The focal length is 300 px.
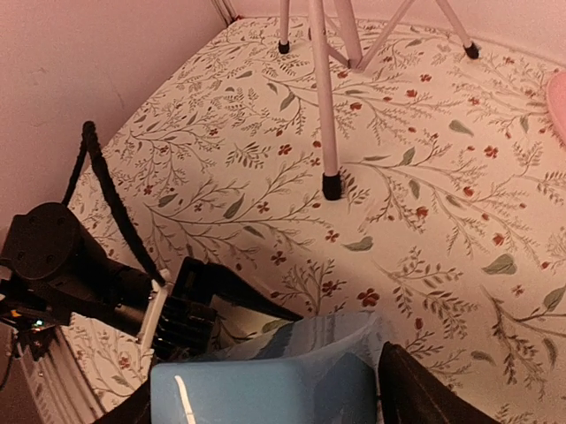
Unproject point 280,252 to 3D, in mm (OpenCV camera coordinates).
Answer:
(-3, 40, 288)

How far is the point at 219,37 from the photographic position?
61.2cm

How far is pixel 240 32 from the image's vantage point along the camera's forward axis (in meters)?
0.59

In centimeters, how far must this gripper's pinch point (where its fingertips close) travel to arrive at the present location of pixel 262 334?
16.9

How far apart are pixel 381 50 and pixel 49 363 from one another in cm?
68.3

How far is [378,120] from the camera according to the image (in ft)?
1.08

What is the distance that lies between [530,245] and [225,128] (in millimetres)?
397

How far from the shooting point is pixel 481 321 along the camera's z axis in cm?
19.5

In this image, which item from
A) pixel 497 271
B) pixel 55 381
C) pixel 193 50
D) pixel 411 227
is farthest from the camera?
pixel 193 50

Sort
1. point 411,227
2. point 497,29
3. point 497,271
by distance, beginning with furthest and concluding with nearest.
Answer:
point 497,29
point 411,227
point 497,271

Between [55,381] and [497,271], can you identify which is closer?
[497,271]

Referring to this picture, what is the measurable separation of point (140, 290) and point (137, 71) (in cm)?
57.8

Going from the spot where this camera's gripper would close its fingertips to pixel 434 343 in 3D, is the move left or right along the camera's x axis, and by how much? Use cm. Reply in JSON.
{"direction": "right", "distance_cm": 11.7}

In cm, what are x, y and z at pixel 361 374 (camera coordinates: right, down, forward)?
(2.2, 4.7, 7.6)

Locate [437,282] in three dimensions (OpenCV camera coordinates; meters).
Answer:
(0.128, 0.060, 0.225)

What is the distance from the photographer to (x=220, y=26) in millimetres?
698

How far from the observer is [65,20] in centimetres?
40.1

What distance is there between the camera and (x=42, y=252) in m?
0.15

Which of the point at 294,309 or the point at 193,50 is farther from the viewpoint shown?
the point at 193,50

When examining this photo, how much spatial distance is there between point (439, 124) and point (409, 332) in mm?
227

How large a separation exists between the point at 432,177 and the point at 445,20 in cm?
33.0

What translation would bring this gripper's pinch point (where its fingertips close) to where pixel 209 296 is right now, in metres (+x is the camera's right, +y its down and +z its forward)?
(-0.057, 0.011, 0.118)

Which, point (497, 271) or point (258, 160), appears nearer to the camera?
point (497, 271)

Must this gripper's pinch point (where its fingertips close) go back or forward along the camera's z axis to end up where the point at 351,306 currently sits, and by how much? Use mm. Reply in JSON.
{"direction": "forward", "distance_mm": 147}

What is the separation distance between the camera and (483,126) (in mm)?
279

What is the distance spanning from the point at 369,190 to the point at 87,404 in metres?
0.41

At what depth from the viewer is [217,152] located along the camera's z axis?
392 mm
